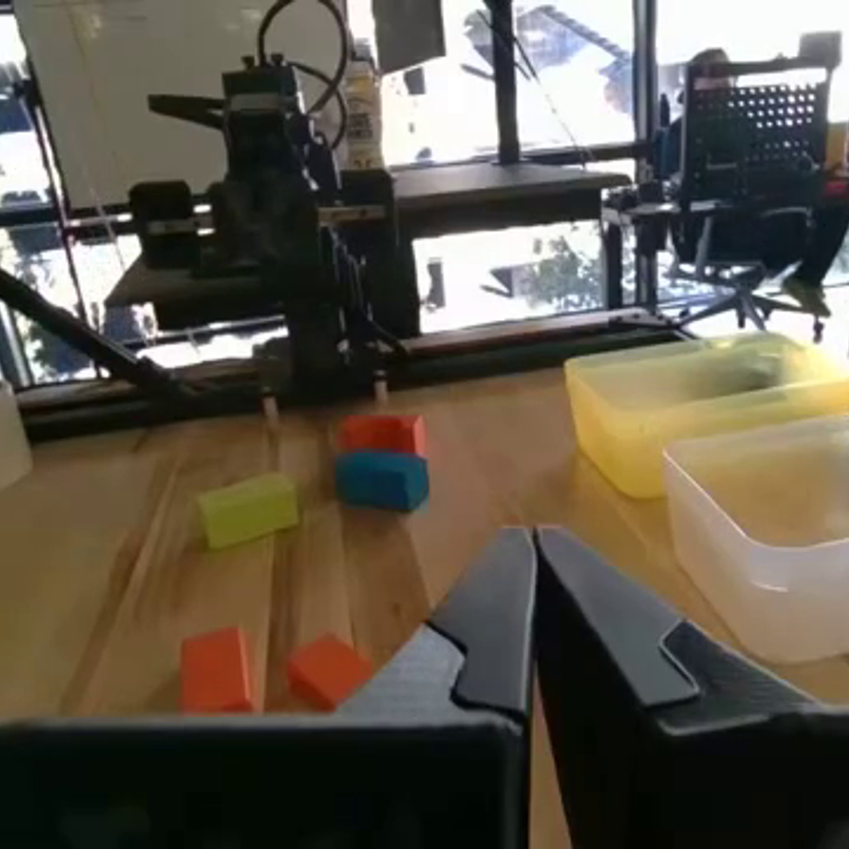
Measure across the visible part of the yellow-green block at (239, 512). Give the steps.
True size ≈ 6.3 cm
Edge pixels: (201, 524), (296, 495)
Size in the image = sqrt((296 - 201)^2 + (524 - 495)^2) = 99 px
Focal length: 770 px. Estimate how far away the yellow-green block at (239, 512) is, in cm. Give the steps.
Distance = focal length * true size / size in the image = 770 * 6.3 / 99 = 49.0 cm
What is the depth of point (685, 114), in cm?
240.5
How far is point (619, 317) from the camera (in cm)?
86.5
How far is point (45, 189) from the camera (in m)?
3.130
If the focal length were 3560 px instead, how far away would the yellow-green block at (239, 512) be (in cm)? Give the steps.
Distance = focal length * true size / size in the image = 3560 * 6.3 / 99 = 226.5 cm
